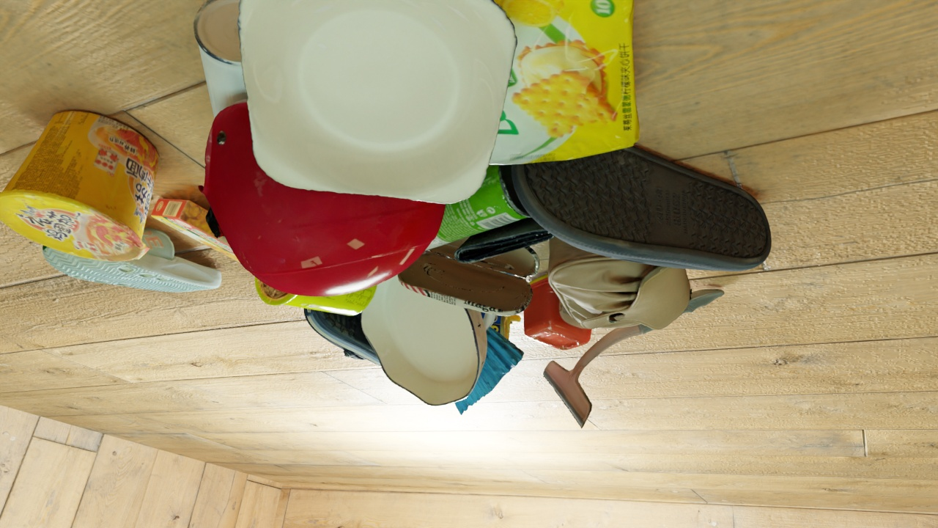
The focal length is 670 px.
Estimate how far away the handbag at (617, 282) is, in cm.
75.6
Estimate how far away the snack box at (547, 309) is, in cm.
88.3
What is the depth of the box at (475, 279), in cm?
76.7
